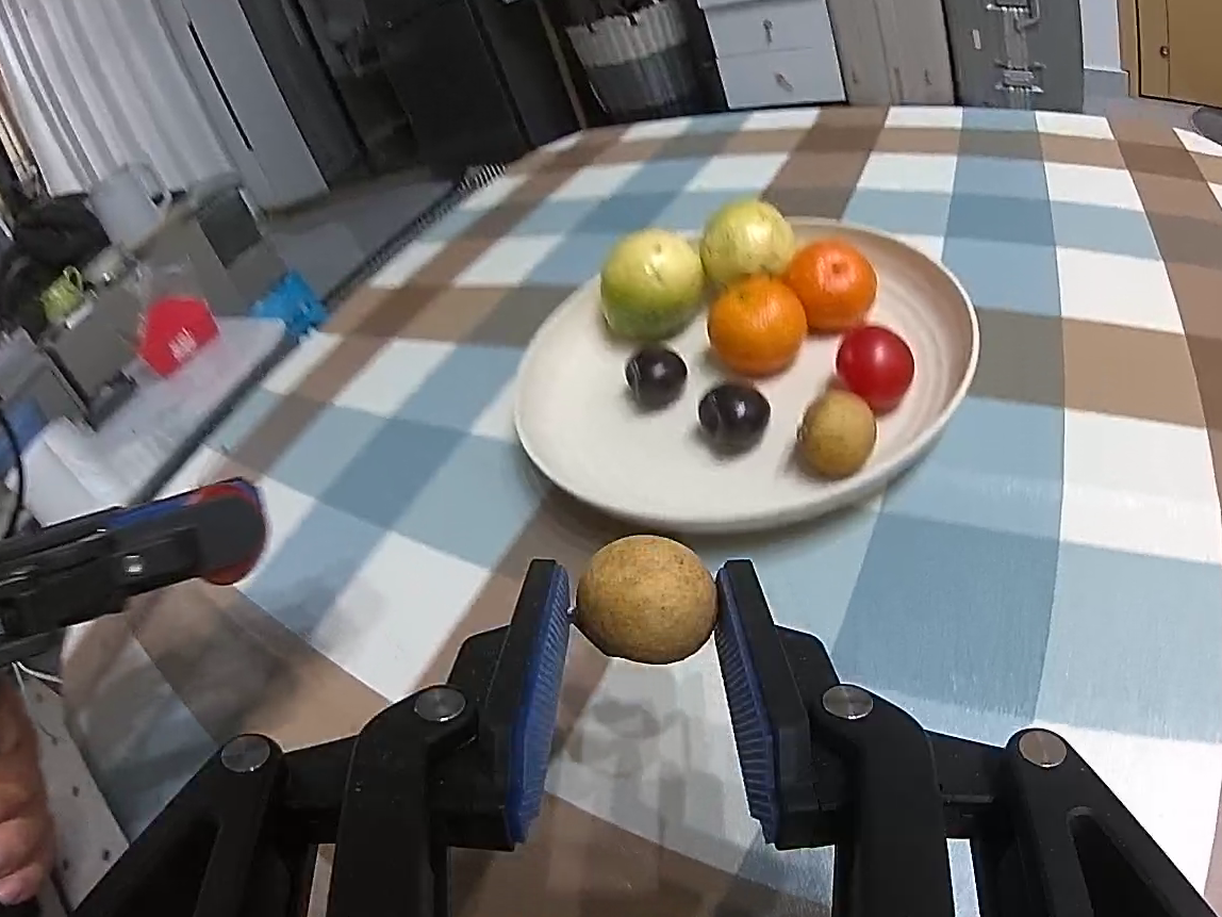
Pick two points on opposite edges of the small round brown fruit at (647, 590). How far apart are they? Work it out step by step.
Physical span ~ 2.6 cm
Edges: (640, 662), (654, 535)
Span in pixels = sqrt((654 - 640)**2 + (662 - 535)**2) = 128 px
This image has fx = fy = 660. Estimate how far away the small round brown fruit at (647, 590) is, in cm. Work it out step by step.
Distance = focal length * physical span / span in pixels = 660 * 2.6 / 128 = 13.4 cm
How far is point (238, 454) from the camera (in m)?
0.412
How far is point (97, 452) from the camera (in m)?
0.778
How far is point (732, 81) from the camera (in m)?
1.975
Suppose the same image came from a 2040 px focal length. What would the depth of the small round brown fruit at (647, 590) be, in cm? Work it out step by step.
Distance = focal length * physical span / span in pixels = 2040 * 2.6 / 128 = 41.4 cm
